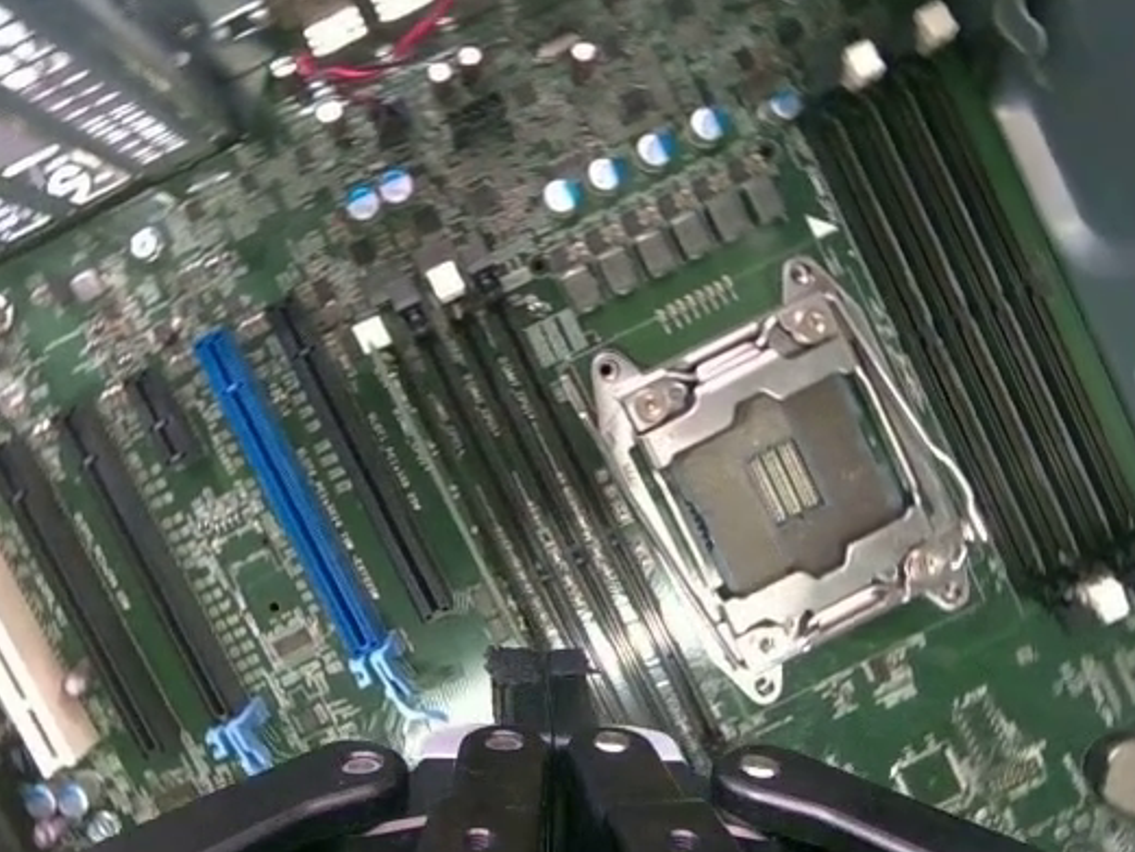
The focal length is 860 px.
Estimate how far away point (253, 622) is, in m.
0.228
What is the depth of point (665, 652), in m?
0.228
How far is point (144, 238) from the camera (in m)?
0.221
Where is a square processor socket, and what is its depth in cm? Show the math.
Position in the image: (778, 467)
Endpoints: (719, 337), (860, 619)
Size in pixels = sqrt((860 - 719)^2 + (619 - 337)^2) = 315 px
Actual size: about 8.3 cm
Distance = focal length * actual size / size in pixels = 860 * 8.3 / 315 = 22.7 cm
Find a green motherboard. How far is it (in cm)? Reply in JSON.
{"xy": [410, 280], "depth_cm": 20.7}
